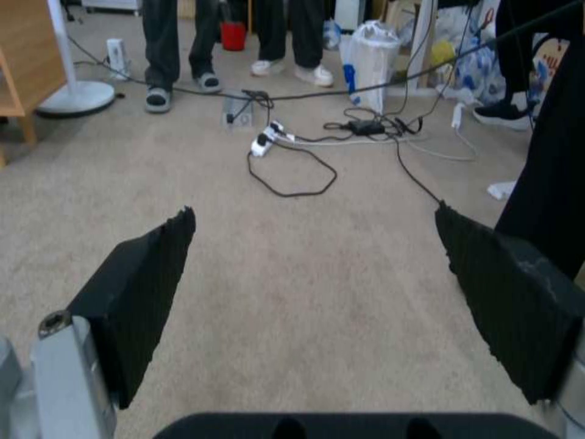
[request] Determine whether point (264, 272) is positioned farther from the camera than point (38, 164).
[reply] no
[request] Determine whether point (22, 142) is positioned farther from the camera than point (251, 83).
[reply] no
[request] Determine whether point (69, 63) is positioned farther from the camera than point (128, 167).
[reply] yes
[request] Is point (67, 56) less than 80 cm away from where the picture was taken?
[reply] no
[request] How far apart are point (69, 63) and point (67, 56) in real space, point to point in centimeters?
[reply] about 2.6 cm
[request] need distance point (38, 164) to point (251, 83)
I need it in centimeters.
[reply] about 111.9 cm
